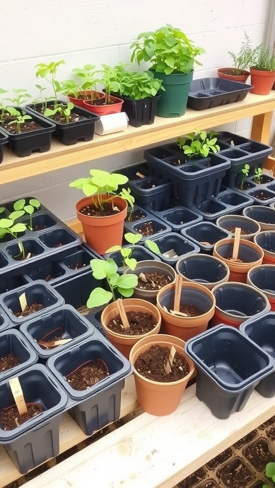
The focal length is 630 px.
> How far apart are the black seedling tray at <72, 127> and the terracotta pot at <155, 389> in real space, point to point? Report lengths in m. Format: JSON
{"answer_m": 0.55}
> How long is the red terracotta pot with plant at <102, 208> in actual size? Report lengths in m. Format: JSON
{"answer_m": 0.18}
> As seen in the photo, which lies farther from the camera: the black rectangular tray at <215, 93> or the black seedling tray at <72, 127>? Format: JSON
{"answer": "black rectangular tray"}
